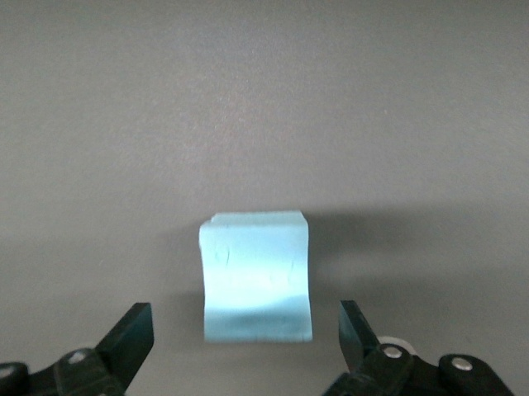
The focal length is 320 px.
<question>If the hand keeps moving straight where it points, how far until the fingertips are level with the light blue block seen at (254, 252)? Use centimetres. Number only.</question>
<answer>0.7</answer>
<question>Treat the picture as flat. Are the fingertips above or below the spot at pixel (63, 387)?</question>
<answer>Above</answer>
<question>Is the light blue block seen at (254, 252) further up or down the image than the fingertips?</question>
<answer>Up</answer>
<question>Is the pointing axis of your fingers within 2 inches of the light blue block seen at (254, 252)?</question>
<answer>Yes</answer>
